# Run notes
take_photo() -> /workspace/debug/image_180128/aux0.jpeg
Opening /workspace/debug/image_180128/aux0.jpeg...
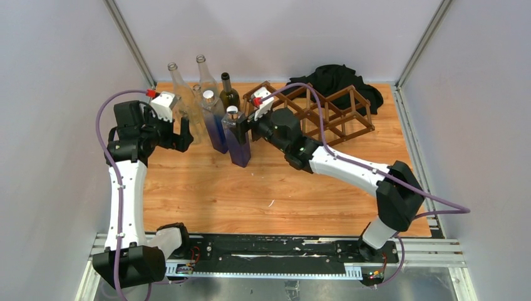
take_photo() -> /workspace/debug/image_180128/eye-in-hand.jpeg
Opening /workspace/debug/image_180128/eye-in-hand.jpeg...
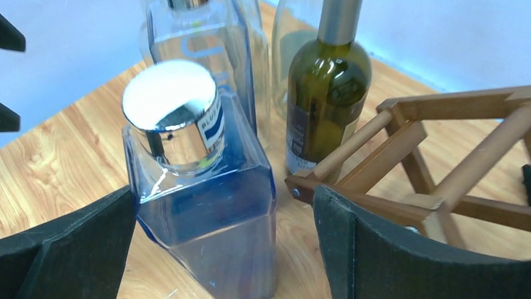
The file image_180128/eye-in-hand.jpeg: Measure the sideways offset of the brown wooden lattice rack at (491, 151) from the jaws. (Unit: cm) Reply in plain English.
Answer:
It's 14.3 cm right.
